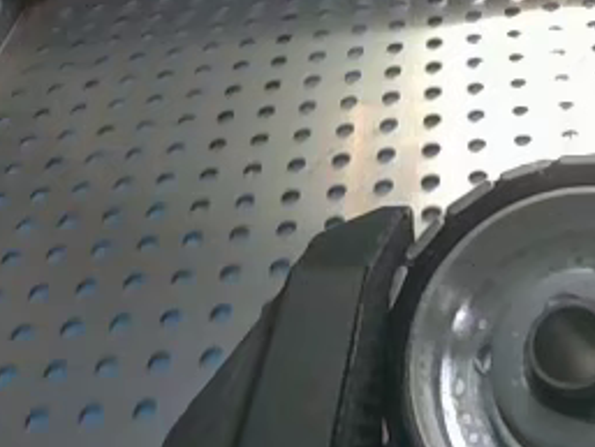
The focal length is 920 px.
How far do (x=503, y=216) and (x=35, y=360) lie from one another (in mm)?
219

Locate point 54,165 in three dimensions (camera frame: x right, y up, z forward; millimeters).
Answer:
(-85, 21, 347)

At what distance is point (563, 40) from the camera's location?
1.042ft

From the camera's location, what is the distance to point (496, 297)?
0.087 m

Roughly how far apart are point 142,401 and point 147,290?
40 millimetres

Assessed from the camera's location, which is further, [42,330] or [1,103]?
[1,103]

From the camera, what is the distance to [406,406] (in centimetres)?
8.2

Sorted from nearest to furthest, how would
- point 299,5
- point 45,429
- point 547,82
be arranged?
point 45,429
point 547,82
point 299,5

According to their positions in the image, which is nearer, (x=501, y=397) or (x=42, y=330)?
(x=501, y=397)

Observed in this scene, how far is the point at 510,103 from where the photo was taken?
11.91 inches

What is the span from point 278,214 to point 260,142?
41mm

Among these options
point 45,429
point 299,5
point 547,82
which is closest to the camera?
point 45,429

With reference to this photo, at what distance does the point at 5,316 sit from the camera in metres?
0.297

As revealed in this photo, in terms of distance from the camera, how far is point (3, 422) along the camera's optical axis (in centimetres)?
26.8

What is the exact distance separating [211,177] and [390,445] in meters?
0.243

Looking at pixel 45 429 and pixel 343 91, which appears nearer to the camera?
pixel 45 429

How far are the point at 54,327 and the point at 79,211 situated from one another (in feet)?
0.163

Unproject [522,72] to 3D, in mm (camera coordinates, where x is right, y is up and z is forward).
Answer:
(79, 53, 312)

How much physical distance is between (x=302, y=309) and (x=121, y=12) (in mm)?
355

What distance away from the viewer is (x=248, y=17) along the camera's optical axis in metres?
0.385

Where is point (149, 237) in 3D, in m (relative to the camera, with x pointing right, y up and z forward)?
(-0.046, -0.004, 0.305)

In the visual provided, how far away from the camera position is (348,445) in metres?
0.069

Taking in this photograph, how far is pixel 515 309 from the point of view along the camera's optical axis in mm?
82
